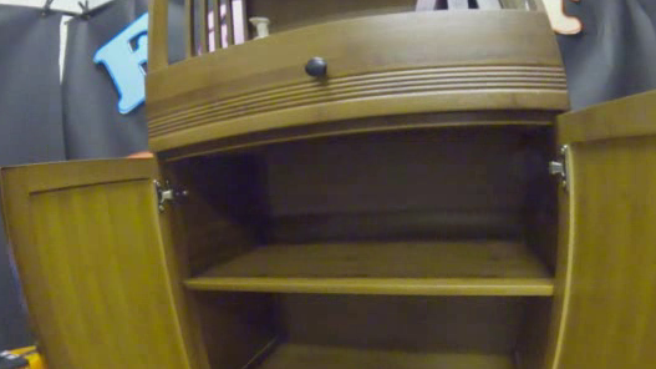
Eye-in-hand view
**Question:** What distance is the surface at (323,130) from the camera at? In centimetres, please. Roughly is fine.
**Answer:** 49 centimetres

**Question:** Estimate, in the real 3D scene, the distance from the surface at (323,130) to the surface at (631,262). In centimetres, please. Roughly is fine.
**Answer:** 37 centimetres

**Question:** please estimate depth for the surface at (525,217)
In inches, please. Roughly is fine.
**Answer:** 27 inches

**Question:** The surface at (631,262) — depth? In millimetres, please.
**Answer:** 255 millimetres

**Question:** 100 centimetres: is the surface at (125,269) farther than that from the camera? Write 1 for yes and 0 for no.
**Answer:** 0

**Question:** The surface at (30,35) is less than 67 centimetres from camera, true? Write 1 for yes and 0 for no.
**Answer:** 0

